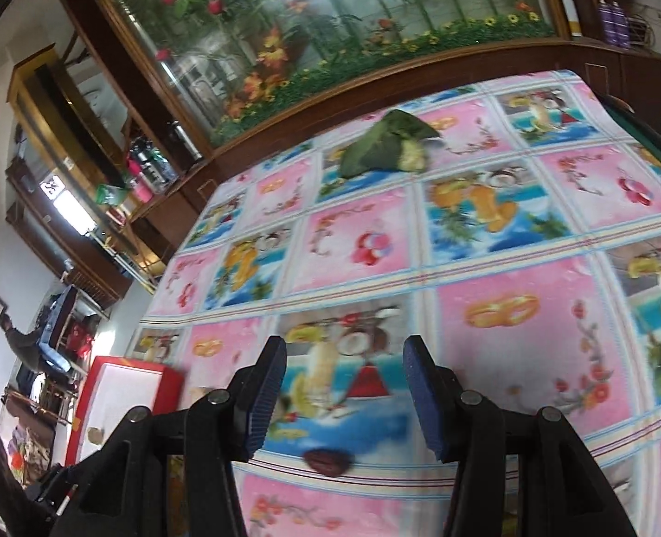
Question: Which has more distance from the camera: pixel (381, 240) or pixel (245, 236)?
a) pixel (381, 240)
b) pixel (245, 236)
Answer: b

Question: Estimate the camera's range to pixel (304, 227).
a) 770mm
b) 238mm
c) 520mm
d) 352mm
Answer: d

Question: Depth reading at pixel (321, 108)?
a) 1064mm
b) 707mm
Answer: a

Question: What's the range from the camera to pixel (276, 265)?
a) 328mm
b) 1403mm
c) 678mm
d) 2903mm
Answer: a

